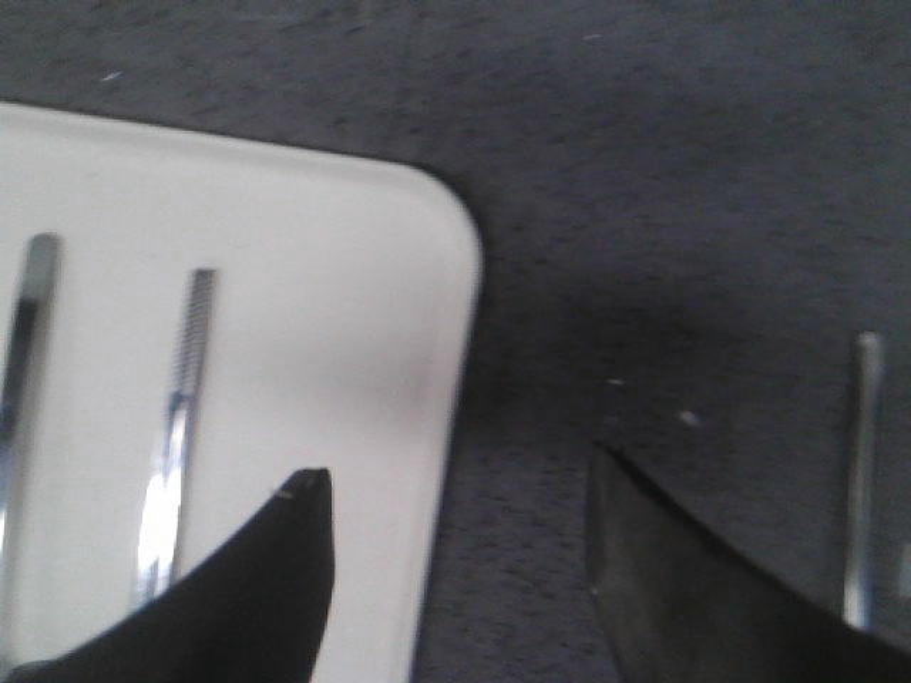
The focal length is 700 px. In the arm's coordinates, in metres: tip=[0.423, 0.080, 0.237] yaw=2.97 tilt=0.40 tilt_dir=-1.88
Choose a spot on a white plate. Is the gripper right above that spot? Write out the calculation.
White plate: pixel (346, 259)
Spot straight below the gripper: (445, 436)
Offset right in the picture ≈ -0.032 m
Offset up in the picture ≈ 0.059 m
Picture right, in the arm's axes = (cos(yaw), sin(yaw)) = (cos(2.97), sin(2.97)) = (-0.985, 0.171)
Picture up, in the arm's axes = (-sin(yaw), cos(yaw)) = (-0.171, -0.985)
Move = offset right · picture right + offset up · picture up = -0.032 · (-0.985, 0.171) + 0.059 · (-0.171, -0.985) = (0.021, -0.064) m
New position = tip + move = (0.423, 0.080) + (0.021, -0.064) = (0.444, 0.016) m
Distance to move = √(0.021² + (-0.064)²) = 0.067 m
Lined up (within 0.02 m)? 0.067 ≥ 0.02, so no
